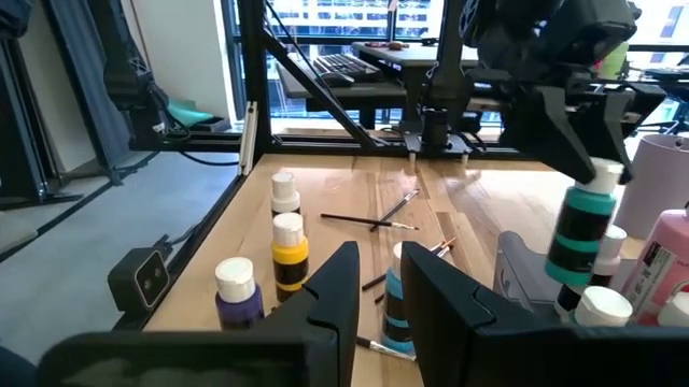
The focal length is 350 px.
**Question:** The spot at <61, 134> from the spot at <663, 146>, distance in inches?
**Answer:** 124.0 inches.

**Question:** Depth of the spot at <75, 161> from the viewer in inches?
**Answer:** 100.3 inches.

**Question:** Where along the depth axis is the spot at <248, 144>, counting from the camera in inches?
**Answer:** 25.6 inches.

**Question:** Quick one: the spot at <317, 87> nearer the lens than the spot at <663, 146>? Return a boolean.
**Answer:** False

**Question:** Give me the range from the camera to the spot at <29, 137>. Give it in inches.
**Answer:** 85.2 inches.

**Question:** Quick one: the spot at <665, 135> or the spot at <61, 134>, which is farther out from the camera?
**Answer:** The spot at <61, 134>.

